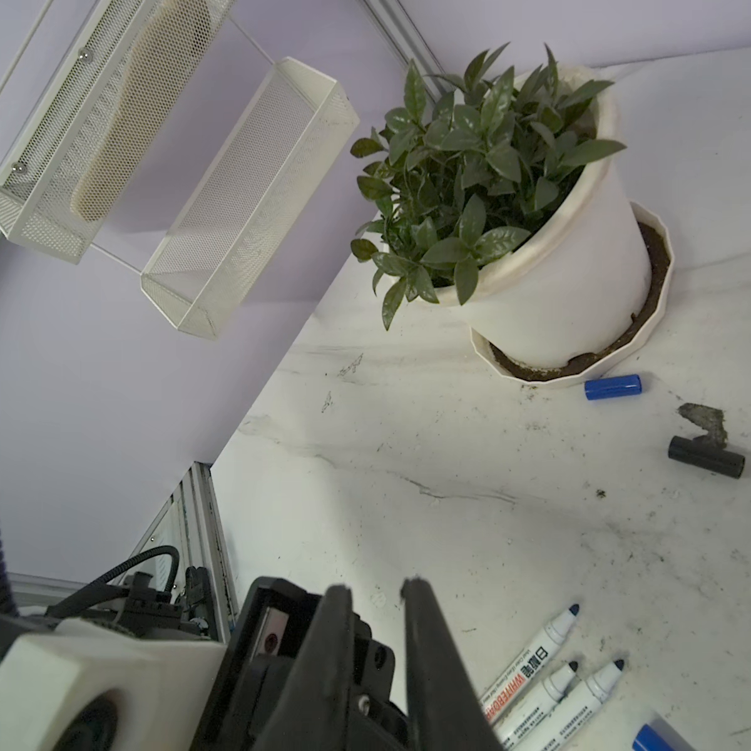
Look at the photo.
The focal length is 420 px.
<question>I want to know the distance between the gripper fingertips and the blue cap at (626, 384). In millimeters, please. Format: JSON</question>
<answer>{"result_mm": 264}</answer>
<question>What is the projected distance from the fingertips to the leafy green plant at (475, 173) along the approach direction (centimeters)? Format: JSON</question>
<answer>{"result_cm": 17.8}</answer>
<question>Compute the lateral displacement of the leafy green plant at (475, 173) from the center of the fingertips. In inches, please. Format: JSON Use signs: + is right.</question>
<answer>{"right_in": 2.2}</answer>
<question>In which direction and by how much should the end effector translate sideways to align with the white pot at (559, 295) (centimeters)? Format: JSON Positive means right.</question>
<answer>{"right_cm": 11.8}</answer>
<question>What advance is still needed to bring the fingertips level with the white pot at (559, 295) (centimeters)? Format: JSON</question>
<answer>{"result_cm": 18.9}</answer>
